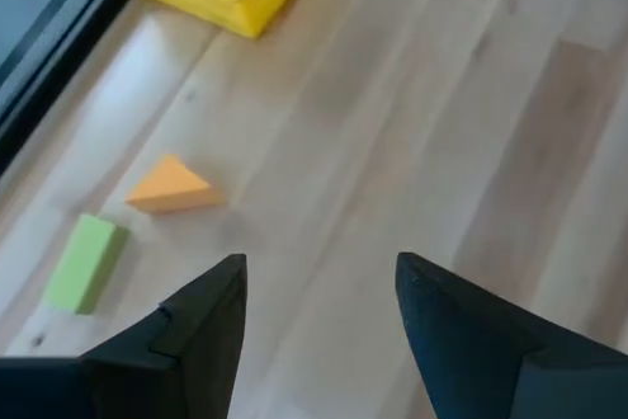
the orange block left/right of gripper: left
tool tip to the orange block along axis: 14.5 centimetres
